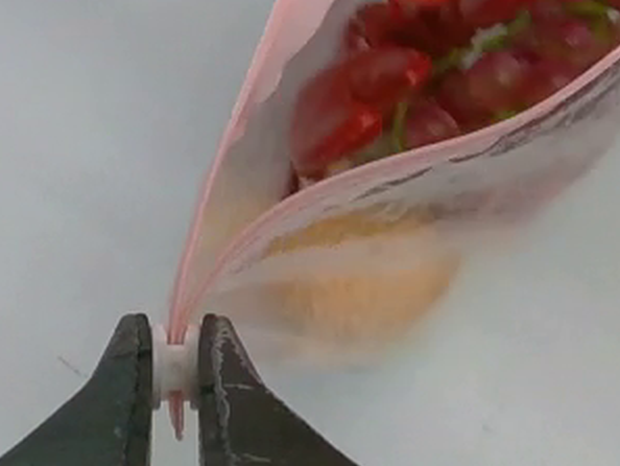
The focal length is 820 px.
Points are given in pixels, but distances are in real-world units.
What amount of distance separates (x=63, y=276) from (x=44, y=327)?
1.34 inches

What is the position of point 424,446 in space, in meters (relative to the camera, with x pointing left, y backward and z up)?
(-0.059, -0.439, -0.112)

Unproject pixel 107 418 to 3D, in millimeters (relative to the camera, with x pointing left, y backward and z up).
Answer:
(25, -96, -23)

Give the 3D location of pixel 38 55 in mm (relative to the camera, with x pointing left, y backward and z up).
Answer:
(192, -557, 126)

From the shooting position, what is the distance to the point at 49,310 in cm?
50.3

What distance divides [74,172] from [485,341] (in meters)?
0.28

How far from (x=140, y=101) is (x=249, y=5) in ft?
0.31

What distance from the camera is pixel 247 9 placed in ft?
1.74

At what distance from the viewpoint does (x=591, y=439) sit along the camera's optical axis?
426 mm

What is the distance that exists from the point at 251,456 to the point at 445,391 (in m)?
0.37

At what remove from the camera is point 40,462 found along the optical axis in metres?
0.08

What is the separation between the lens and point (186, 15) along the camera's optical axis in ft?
1.77

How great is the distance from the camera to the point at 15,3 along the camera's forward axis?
573mm

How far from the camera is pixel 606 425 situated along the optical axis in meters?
0.43

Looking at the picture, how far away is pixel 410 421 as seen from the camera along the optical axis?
444mm

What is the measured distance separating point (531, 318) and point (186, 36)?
0.908 feet

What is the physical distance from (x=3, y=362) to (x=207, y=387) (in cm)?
42.7

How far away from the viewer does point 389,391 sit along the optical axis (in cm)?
45.0
